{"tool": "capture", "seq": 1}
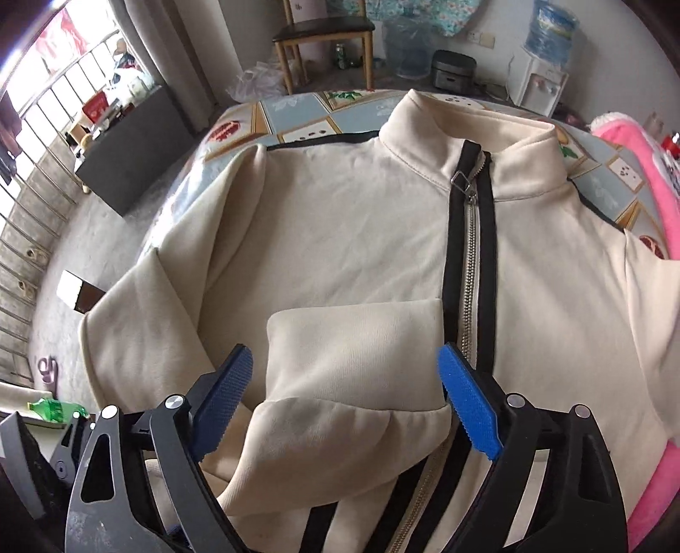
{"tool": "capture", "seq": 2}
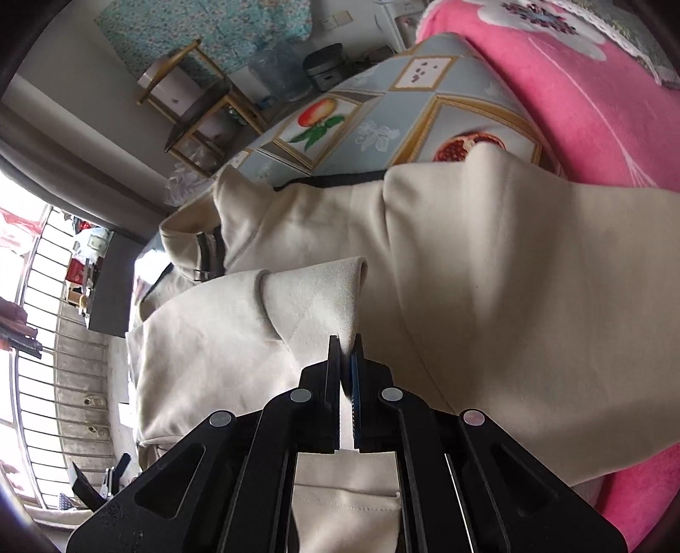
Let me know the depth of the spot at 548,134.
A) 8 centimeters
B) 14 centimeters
B
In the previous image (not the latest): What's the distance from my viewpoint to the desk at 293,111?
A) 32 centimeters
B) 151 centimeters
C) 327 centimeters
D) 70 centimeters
A
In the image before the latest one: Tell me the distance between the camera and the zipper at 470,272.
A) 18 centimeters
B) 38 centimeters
A
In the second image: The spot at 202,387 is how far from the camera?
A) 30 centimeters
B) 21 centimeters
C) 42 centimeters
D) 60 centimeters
B
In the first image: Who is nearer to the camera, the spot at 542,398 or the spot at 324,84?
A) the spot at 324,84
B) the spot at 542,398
B
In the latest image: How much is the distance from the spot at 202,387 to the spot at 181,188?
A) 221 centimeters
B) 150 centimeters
B
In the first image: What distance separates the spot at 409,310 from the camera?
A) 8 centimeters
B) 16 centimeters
B
